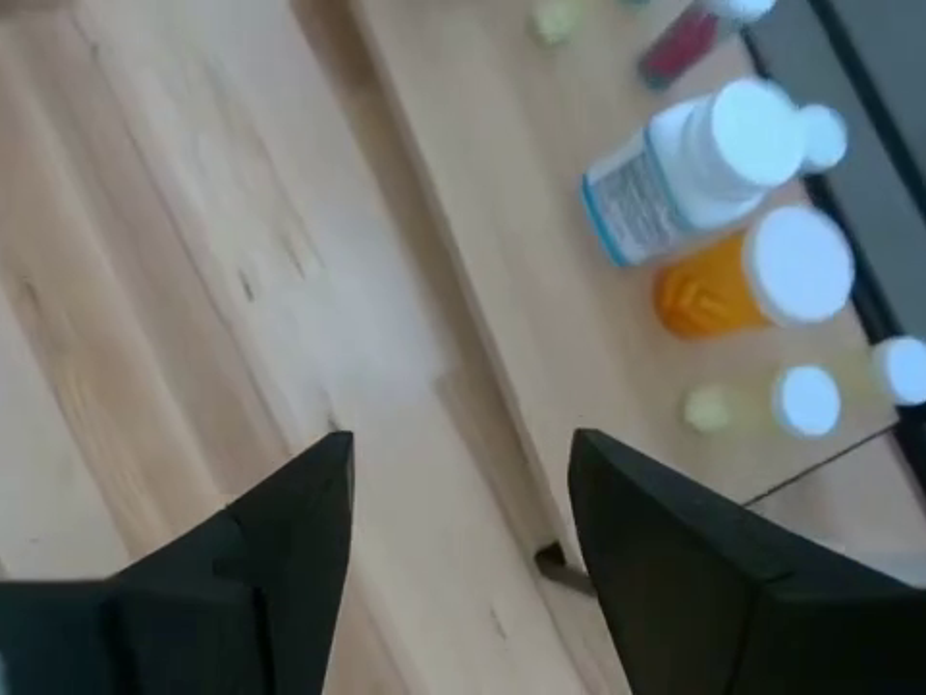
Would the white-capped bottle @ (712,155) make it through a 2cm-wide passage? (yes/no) No.
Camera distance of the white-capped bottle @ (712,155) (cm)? 21
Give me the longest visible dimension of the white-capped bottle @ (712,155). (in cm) 9
